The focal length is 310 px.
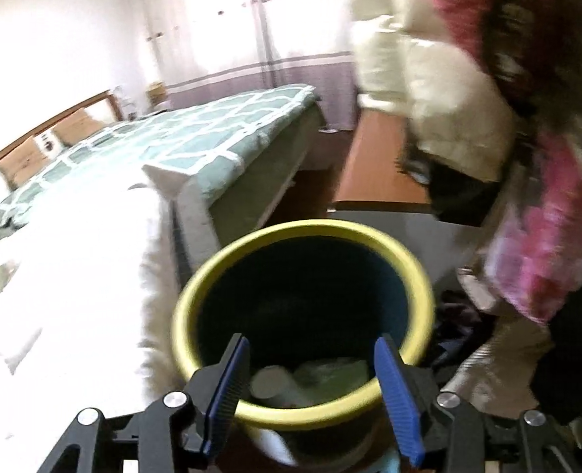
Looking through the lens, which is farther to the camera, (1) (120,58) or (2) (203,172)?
(1) (120,58)

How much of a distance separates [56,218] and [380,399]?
556 millimetres

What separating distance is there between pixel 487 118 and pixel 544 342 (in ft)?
0.84

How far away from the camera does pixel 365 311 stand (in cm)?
36.3

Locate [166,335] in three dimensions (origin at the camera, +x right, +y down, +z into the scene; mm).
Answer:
(-114, 87, 248)

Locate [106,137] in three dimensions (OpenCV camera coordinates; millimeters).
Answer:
(-1626, -906, 2230)

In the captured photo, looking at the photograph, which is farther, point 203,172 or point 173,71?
point 173,71

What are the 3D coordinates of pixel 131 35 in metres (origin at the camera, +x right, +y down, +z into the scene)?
(-1.930, -2.450, 2.679)

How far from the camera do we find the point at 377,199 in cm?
63.1

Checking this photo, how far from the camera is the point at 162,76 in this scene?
9.786 ft

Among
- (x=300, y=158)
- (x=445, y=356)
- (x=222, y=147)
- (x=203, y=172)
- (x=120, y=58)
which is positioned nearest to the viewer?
(x=445, y=356)

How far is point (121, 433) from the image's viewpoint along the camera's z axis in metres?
0.06

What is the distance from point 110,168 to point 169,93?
7.100ft

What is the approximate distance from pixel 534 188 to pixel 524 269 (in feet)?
0.22

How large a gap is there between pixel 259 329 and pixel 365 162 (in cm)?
57.3

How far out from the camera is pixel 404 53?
23.9 cm

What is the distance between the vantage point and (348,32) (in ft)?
7.51

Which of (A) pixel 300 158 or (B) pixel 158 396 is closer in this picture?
(B) pixel 158 396

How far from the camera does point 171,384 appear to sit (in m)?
0.20

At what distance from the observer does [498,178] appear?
242 millimetres

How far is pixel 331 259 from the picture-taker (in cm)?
36.2

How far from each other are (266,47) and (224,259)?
9.573 feet

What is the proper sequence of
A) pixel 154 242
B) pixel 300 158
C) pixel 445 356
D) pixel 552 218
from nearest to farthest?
pixel 552 218 < pixel 154 242 < pixel 445 356 < pixel 300 158
